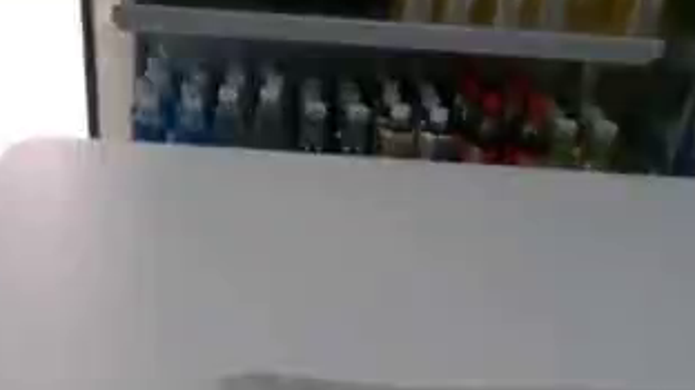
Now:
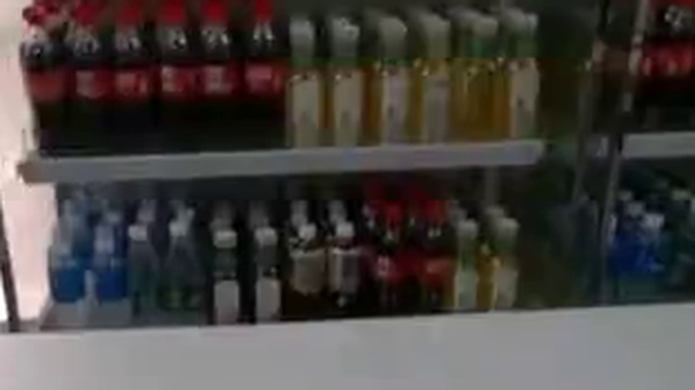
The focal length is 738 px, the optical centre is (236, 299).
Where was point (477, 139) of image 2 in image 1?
[594, 31]
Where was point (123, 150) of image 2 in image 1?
[225, 4]
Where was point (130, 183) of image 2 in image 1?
[223, 43]
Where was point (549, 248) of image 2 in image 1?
[649, 159]
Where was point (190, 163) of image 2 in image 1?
[293, 25]
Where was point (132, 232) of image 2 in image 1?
[222, 93]
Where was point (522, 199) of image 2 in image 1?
[624, 107]
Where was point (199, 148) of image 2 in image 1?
[303, 10]
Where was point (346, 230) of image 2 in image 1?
[440, 115]
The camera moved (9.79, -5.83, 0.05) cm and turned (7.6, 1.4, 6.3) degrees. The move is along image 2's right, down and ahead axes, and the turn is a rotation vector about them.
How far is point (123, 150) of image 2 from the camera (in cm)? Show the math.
In image 1: (225, 4)
Lens distortion: small
Without the rotation = (225, 4) rotated by (-7.6, -1.4, -6.3) degrees = (182, 116)
Disparity in x = 182 − 123 = 59 px
Pixels from centre = 182 − 236 = -54 px
Depth = (focal length × move right − pixels from centre × move ahead) ÷ disparity = (738 × 9.79 − (-54) × 0.05) ÷ 59 = (7225.02 − (-2.7)) ÷ 59 = 7227.72 ÷ 59 = 122.5 cm
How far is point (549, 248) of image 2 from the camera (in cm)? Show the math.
In image 1: (649, 159)
Lens distortion: small
Without the rotation = (649, 159) rotated by (-7.6, -1.4, -6.3) degrees = (606, 218)
Disparity in x = 606 − 549 = 57 px
Pixels from centre = 606 − 236 = 370 px
Depth = (focal length × move right − pixels from centre × move ahead) ÷ disparity = (738 × 9.79 − 370 × 0.05) ÷ 57 = (7225.02 − 18.5) ÷ 57 = 7206.52 ÷ 57 = 126.4 cm
